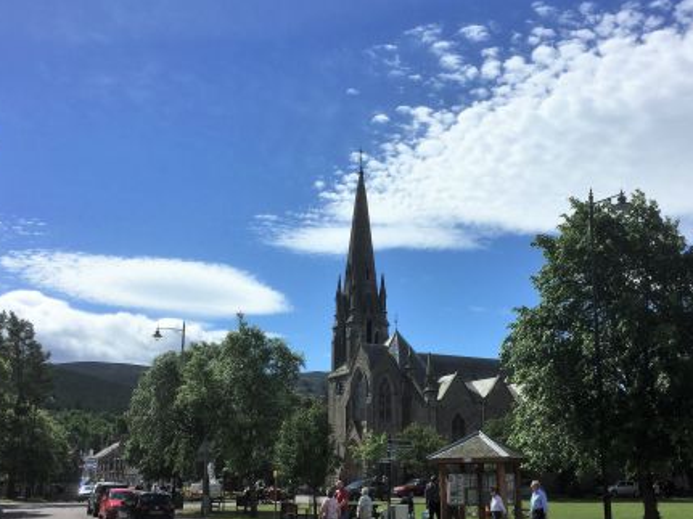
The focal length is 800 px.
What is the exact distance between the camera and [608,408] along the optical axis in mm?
26872

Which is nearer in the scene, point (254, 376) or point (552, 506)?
point (254, 376)

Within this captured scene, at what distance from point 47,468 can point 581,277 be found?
65.7m

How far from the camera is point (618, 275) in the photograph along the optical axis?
28.1m

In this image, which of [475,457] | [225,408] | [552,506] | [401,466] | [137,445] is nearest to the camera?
[475,457]

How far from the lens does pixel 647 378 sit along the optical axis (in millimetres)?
26766

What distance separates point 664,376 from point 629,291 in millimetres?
3480

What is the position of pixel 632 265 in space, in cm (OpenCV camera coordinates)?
(1016, 23, 2817)

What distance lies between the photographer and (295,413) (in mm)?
42138

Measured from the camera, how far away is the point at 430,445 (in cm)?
6754

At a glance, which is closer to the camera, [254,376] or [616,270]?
[616,270]

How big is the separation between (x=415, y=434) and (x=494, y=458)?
4560 centimetres

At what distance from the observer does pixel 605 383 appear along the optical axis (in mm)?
27146

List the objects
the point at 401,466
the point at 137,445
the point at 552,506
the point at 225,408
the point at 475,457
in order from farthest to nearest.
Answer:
the point at 401,466
the point at 137,445
the point at 552,506
the point at 225,408
the point at 475,457

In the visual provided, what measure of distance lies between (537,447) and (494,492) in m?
6.31

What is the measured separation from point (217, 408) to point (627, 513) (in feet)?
68.9

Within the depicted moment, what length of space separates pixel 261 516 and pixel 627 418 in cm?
2066

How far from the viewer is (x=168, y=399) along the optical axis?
48704 millimetres

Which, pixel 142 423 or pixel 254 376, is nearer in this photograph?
pixel 254 376

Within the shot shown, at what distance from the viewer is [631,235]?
28155mm

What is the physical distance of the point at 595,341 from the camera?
2594cm

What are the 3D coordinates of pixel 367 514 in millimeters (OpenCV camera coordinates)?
(593, 7235, 22573)

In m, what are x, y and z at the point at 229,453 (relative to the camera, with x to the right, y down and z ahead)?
(-5.87, 9.76, 40.38)
